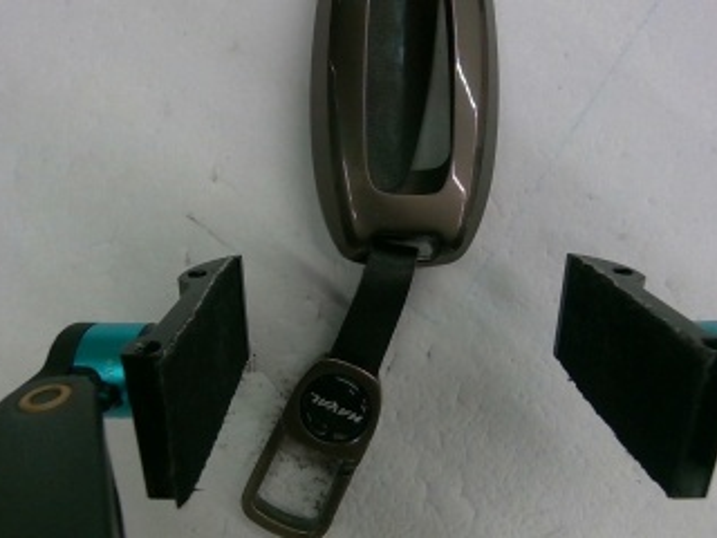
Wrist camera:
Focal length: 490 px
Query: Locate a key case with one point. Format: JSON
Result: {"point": [404, 124]}
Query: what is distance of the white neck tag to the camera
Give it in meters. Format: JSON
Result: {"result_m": null}
